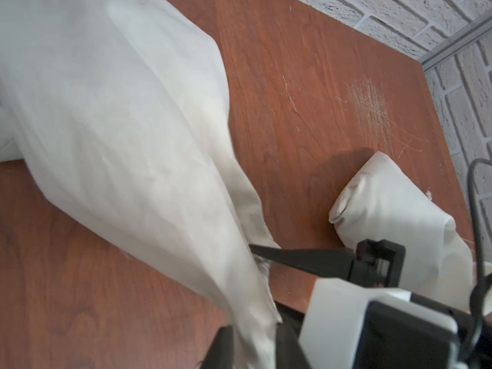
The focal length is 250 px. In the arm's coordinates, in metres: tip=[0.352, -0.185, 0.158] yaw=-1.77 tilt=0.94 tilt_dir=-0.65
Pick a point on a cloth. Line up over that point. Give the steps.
Cloth: at (107, 96)
Spot straight below the gripper: (169, 309)
Error right in the image ~ -0.065 m
Error up in the image ~ 0.096 m
Image right, in the arm's axes = (cos(yaw), sin(yaw)) = (cos(-1.77), sin(-1.77)) = (-0.198, -0.980)
Image up, in the arm's axes = (-sin(yaw), cos(yaw)) = (0.980, -0.198)
Move = error right * image right + error up * image up = -0.065 * (-0.198, -0.980) + 0.096 * (0.980, -0.198) = (0.107, 0.045) m
New position = tip + move = (0.352, -0.185) + (0.107, 0.045) = (0.459, -0.140) m
Length of the move = sqrt(0.107**2 + 0.045**2) = 0.116 m
Lined up before moving (within 0.02 m)? 0.116 >= 0.02, so no
